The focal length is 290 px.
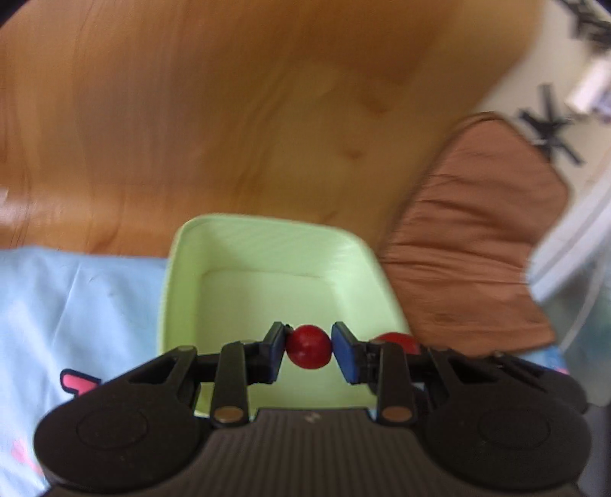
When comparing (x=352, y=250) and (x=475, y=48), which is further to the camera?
(x=352, y=250)

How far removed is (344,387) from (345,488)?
0.181 meters

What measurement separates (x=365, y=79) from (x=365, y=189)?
0.120 m

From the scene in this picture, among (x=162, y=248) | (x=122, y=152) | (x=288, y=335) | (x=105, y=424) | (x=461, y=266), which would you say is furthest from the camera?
(x=461, y=266)

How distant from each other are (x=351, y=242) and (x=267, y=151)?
0.114m

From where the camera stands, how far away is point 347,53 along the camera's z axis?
158mm

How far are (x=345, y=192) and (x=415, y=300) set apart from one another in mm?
143

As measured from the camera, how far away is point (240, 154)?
221mm

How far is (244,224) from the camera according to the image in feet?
0.777

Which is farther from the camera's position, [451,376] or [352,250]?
[352,250]

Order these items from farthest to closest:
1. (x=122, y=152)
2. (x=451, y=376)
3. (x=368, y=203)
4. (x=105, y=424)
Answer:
(x=368, y=203)
(x=122, y=152)
(x=451, y=376)
(x=105, y=424)

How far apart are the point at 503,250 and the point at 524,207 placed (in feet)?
0.311

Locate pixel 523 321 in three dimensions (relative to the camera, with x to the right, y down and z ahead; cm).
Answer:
(33.1, 9.2, 35.1)

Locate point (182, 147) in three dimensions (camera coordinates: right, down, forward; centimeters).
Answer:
(-10.6, -9.4, 20.0)

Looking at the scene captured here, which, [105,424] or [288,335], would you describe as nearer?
[105,424]

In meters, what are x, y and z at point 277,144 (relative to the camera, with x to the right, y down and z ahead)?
(-0.029, -0.098, 0.221)

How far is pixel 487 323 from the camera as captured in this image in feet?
1.042

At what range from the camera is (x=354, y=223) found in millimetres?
312

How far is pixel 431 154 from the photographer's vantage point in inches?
9.94

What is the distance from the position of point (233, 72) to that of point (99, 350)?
0.731 feet

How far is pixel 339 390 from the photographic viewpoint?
0.206 meters

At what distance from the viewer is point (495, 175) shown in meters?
0.264

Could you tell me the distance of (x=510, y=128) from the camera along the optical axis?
22.4 cm
